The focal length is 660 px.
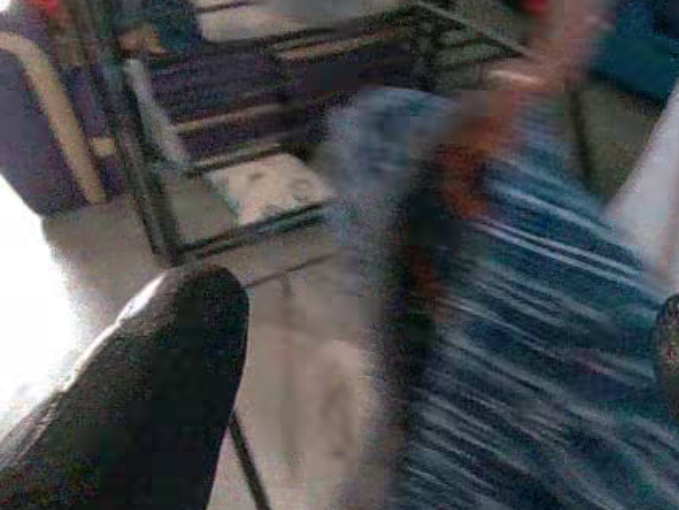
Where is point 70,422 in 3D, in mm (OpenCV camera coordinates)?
(-26, 16, 66)

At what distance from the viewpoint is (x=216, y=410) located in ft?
0.295

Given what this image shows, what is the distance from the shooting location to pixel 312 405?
993mm

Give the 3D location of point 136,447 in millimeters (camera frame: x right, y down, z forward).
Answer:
(-20, 19, 68)

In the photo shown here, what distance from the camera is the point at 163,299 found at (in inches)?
3.41

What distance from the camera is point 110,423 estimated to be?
67 millimetres

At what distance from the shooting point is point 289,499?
878mm

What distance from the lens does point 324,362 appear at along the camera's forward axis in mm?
1058

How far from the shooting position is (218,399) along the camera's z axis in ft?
0.297

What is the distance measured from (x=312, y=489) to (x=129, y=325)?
859mm

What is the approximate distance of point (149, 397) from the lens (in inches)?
2.78

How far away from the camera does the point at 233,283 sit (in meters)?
0.100

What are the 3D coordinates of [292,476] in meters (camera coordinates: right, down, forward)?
(-0.062, 0.303, 0.903)
